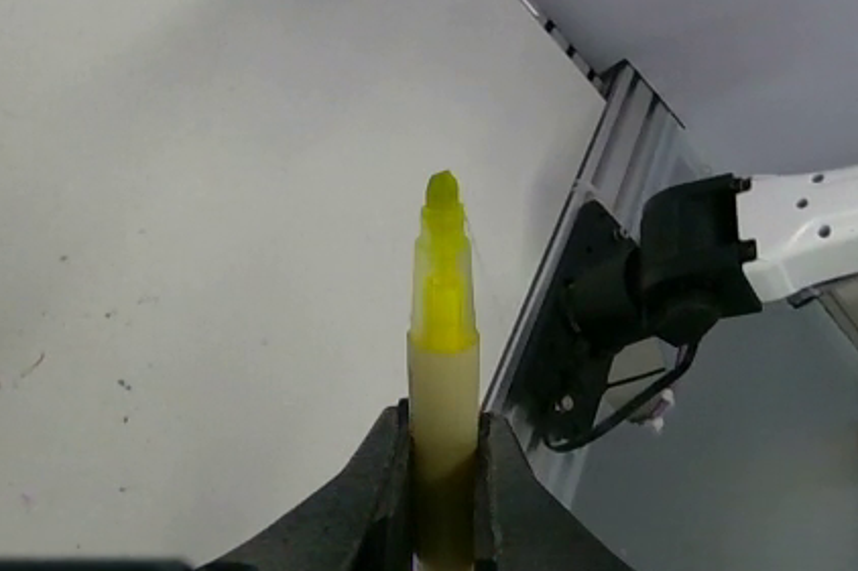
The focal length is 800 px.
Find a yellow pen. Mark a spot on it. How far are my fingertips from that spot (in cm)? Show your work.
Where the fingertips would meet: at (453, 429), depth ≈ 14.9 cm
Yellow pen: at (440, 340), depth ≈ 11.7 cm
Forward = object depth - fingertip depth = 11.7 - 14.9 = -3.2 cm
Right of the fingertips ≈ -0.1 cm
Down from the fingertips ≈ -1.7 cm
Total distance = √(forward² + right² + down²) = √((-3.2)² + (-0.1)² + (-1.7)²) = 3.6 cm
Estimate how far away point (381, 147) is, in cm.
50.9
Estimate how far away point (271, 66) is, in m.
0.468
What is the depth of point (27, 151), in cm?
36.0
